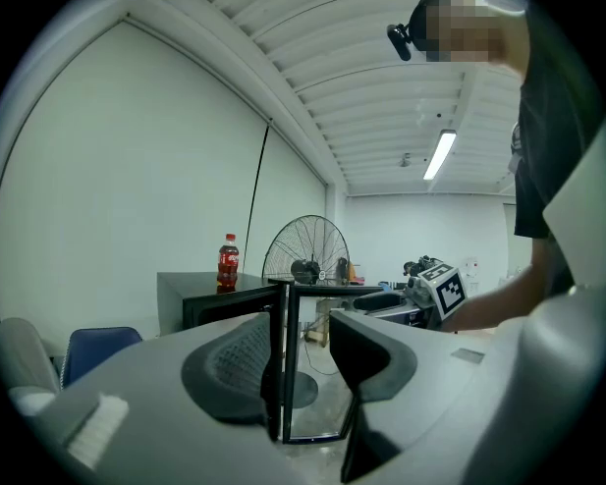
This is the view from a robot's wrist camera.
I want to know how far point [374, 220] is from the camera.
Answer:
Measured from the camera, point [374, 220] is 10.3 ft away.
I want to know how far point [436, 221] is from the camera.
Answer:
Measured from the camera, point [436, 221] is 8.3 ft away.
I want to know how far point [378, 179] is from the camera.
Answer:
Measured from the camera, point [378, 179] is 9.3 ft away.
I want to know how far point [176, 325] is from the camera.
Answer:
Measured from the camera, point [176, 325] is 0.9 ft away.
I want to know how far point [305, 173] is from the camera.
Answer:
Measured from the camera, point [305, 173] is 6.8 ft away.
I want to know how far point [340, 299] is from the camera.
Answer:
Measured from the camera, point [340, 299] is 1.8 ft away.
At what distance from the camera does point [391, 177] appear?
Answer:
From the lens, point [391, 177] is about 8.8 ft away.
